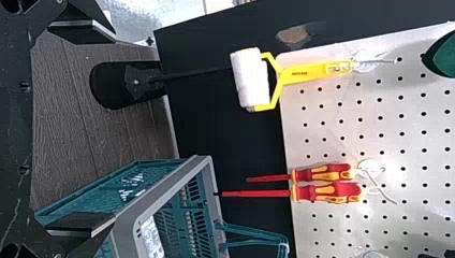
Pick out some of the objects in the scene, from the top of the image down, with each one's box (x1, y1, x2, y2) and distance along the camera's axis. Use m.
1. white pegboard: [277, 23, 455, 258], 0.364 m
2. yellow paint roller: [231, 47, 395, 112], 0.327 m
3. clear plastic hook: [351, 51, 396, 73], 0.358 m
4. teal gray plastic basket: [35, 159, 289, 258], 0.428 m
5. clear plastic hook: [357, 159, 398, 205], 0.387 m
6. red yellow screwdriver: [247, 163, 356, 184], 0.376 m
7. red yellow screwdriver: [221, 182, 364, 204], 0.331 m

